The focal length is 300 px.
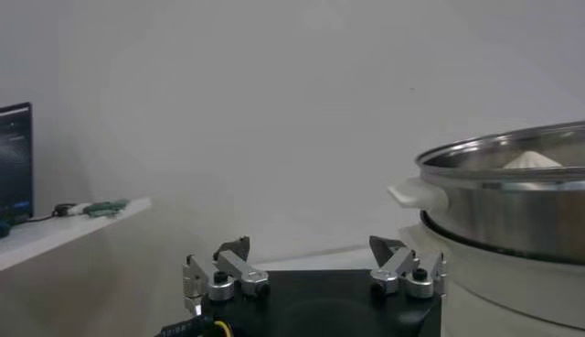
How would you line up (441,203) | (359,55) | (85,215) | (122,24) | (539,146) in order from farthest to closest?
1. (122,24)
2. (359,55)
3. (85,215)
4. (539,146)
5. (441,203)

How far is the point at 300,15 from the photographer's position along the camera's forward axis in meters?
0.629

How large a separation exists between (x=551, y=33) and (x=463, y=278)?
562 mm

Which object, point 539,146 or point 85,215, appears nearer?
point 539,146

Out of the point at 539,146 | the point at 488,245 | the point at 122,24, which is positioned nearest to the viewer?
the point at 488,245

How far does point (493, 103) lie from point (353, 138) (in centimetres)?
28.9

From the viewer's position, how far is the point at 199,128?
0.696 meters

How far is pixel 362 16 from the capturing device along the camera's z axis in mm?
613

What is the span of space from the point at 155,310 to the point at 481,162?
820 mm

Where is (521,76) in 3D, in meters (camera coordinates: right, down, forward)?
(0.450, -0.188, 0.590)

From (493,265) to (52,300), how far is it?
3.426 ft

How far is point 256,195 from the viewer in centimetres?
70.4

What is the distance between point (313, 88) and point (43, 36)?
0.660 m

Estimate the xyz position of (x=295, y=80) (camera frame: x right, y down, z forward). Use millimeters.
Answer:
(1, -197, 651)

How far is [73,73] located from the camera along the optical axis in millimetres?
716

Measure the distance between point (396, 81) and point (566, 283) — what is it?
482mm

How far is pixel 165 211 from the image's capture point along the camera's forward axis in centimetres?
73.9

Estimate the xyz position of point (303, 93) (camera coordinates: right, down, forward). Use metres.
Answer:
(0.017, -0.168, 0.653)

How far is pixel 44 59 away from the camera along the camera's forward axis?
28.33 inches

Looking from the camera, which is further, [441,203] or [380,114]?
[380,114]

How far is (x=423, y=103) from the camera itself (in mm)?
624

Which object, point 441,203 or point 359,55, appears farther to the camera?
point 359,55

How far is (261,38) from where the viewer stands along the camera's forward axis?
2.121 ft
